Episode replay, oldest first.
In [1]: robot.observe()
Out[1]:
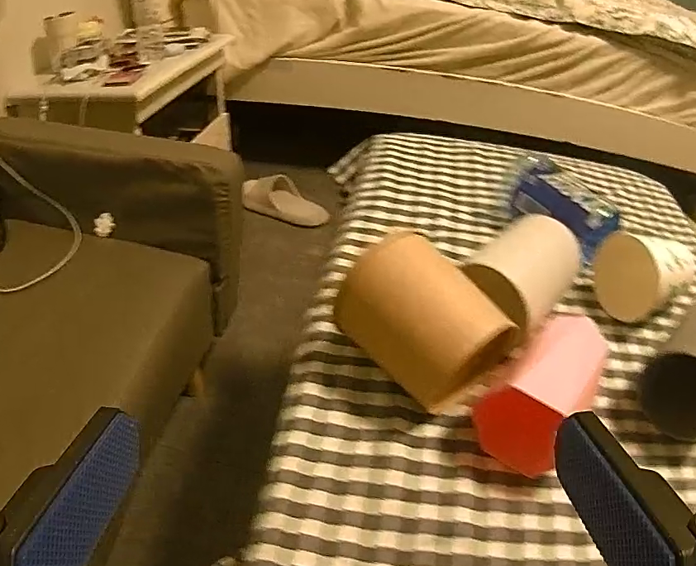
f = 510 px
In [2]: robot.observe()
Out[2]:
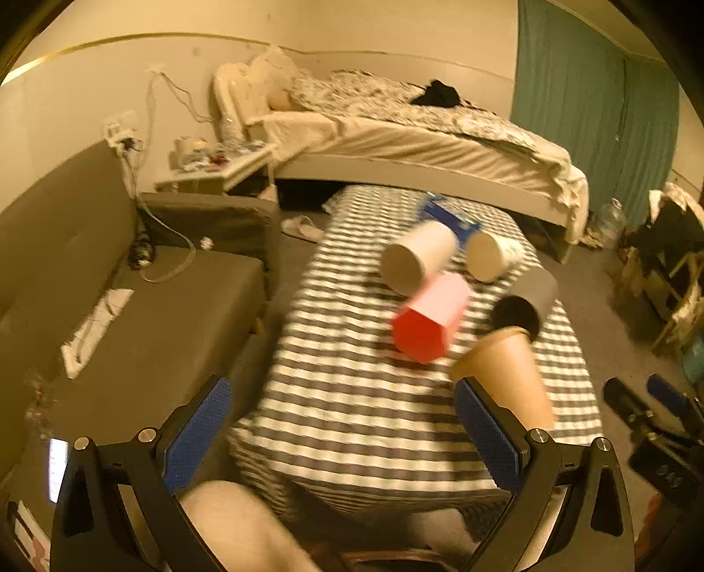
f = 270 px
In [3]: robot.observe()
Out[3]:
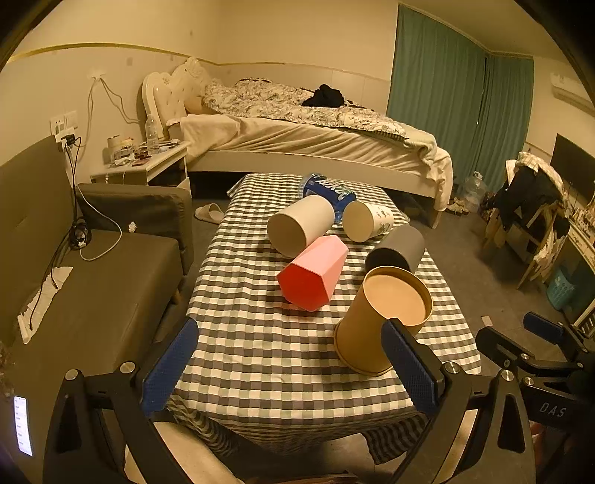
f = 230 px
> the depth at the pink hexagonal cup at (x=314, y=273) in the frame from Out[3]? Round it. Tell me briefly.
Roughly 9 inches from the viewpoint.
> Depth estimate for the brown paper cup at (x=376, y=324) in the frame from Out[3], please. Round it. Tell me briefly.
7 inches.
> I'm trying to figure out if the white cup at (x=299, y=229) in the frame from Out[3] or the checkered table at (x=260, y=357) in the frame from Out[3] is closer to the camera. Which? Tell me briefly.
Looks like the checkered table.
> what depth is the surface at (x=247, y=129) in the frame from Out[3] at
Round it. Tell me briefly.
Looks like 47 inches.
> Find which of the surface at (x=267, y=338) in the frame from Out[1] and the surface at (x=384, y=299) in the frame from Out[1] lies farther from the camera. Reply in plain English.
Looks like the surface at (x=267, y=338) in the frame from Out[1].
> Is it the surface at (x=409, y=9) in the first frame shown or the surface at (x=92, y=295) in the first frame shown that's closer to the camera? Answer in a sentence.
That's the surface at (x=92, y=295) in the first frame shown.
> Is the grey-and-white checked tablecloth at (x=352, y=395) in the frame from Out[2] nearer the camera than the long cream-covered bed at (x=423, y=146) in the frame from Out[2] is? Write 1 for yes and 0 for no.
1
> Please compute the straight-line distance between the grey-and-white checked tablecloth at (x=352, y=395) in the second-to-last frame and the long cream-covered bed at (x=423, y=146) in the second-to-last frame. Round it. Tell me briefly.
roughly 49 inches
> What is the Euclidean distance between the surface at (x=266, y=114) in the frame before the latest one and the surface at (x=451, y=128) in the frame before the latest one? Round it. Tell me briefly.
Approximately 40 inches.
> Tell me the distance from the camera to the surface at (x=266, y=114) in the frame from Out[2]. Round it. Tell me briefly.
Somewhere near 50 inches.
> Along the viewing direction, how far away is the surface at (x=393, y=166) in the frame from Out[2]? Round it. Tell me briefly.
Maybe 46 inches.
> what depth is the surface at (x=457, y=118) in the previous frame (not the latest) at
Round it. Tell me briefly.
Maybe 41 inches.
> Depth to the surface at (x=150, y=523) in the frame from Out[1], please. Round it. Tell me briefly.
27 inches or so.
